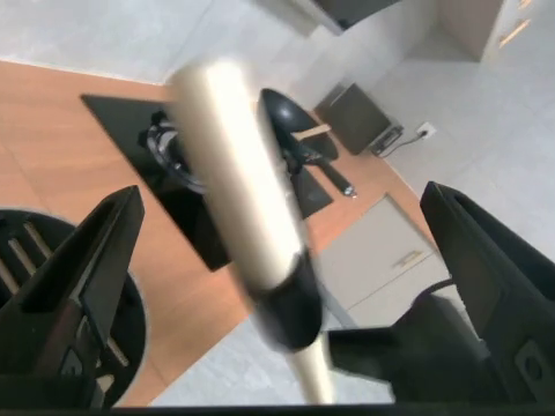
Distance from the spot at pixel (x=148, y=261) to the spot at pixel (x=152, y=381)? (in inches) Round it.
Around 7 in.
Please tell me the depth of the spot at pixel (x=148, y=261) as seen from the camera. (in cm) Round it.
Around 55 cm.
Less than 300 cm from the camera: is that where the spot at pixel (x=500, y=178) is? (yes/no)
Yes.
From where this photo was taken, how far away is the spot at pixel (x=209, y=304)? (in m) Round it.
Around 0.59 m.
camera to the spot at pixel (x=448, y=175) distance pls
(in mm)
Around 1887 mm.
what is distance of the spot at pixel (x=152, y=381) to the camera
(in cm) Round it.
Around 43 cm.
